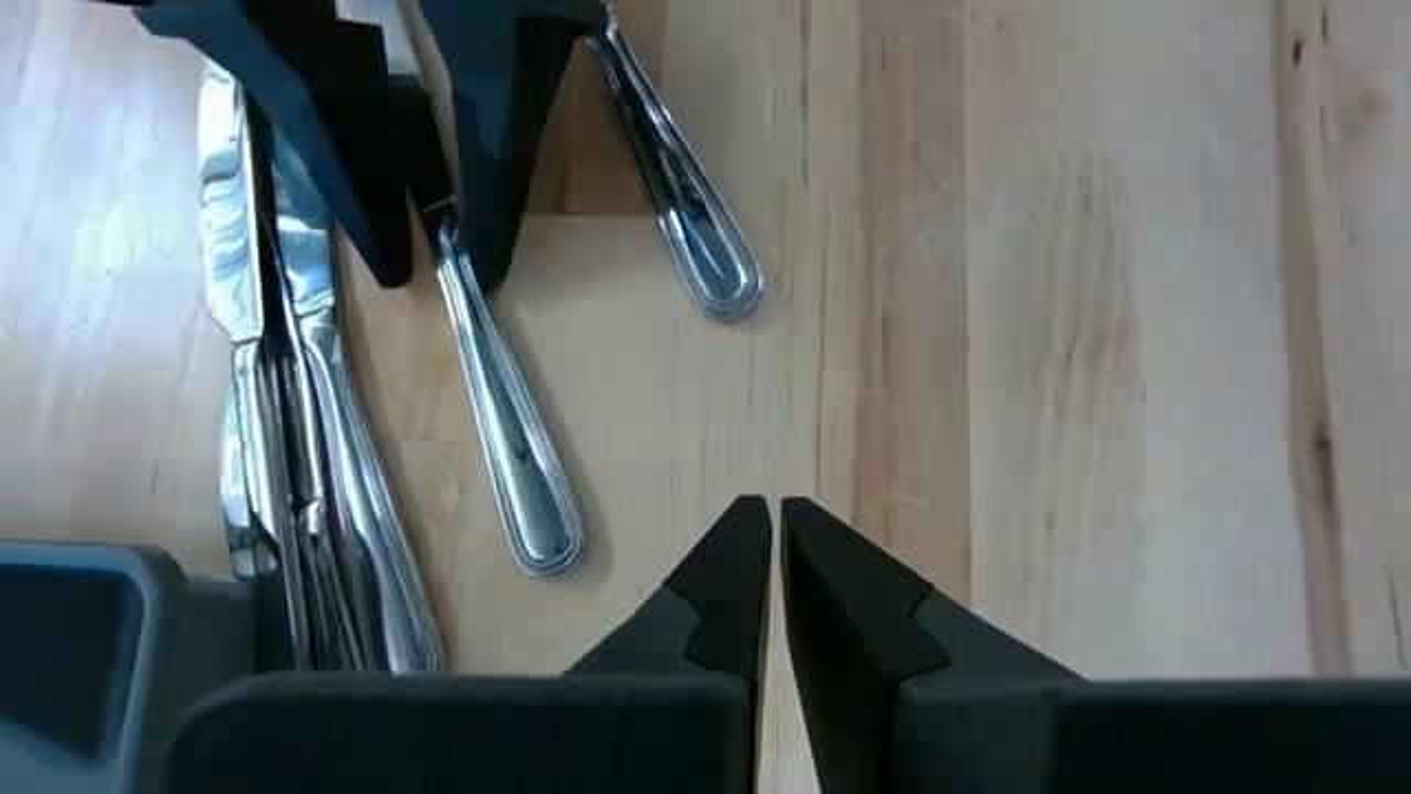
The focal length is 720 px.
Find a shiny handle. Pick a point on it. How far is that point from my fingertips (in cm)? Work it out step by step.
Where the fingertips would meet: at (777, 528), depth ≈ 11.0 cm
Shiny handle: at (536, 503), depth ≈ 19.4 cm
Forward = object depth − fingertip depth = 19.4 − 11.0 = 8.4 cm
Right of the fingertips ≈ -5.7 cm
Down from the fingertips ≈ 0.8 cm
Distance = √(forward² + right² + down²) = √(8.4² + (-5.7)² + 0.8²) = 10.2 cm
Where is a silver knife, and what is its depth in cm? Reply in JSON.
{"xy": [228, 146], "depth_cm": 22.2}
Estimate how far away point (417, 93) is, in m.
0.21
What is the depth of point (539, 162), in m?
0.21
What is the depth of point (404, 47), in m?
0.21
